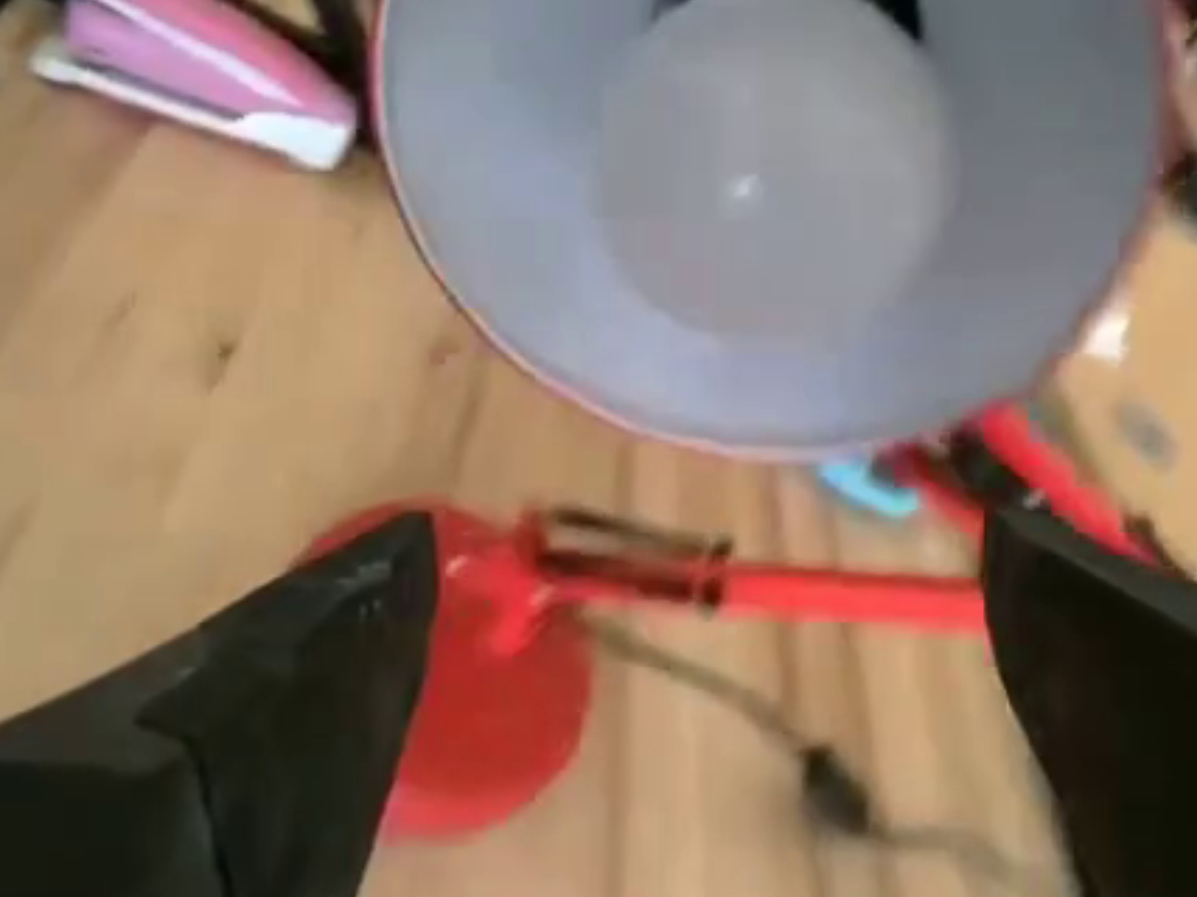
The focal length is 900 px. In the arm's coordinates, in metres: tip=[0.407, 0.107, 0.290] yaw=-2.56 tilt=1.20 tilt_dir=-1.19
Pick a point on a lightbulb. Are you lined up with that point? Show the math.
Lightbulb: pixel (772, 172)
Spot straight below the gripper: below the picture
Offset right in the picture ≈ 0.001 m
Offset up in the picture ≈ 0.058 m
Picture right, in the arm's axes = (cos(yaw), sin(yaw)) = (cos(-2.56), sin(-2.56)) = (-0.836, -0.549)
Picture up, in the arm's axes = (-sin(yaw), cos(yaw)) = (0.549, -0.836)
Move = offset right × picture right + offset up × picture up = 0.001 × (-0.836, -0.549) + 0.058 × (0.549, -0.836) = (0.031, -0.049) m
Target = tip + move = (0.407, 0.107) + (0.031, -0.049) = (0.438, 0.058) m
Length of the move = √(0.031² + (-0.049)²) = 0.058 m
Lined up (within 0.02 m)? 0.058 ≥ 0.02, so no
